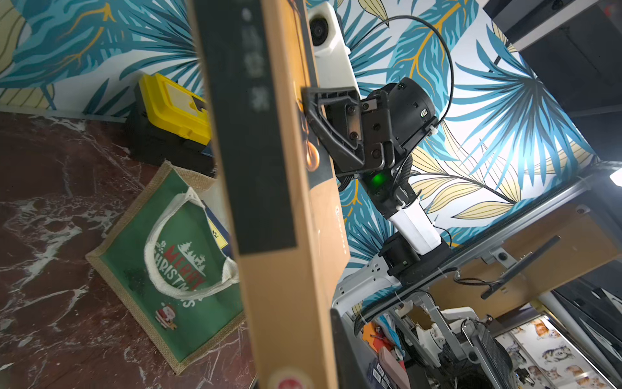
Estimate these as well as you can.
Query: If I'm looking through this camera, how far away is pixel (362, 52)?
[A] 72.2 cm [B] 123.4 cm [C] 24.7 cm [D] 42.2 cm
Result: [A]
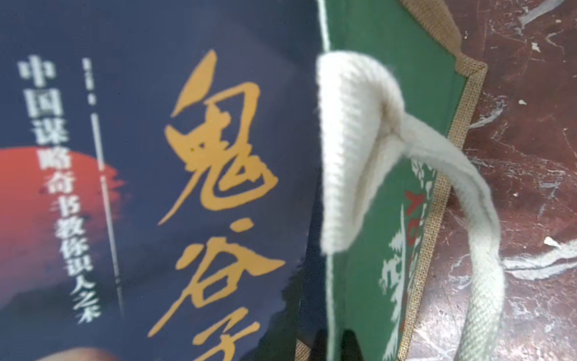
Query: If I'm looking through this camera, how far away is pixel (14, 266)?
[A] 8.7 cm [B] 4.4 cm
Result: [A]
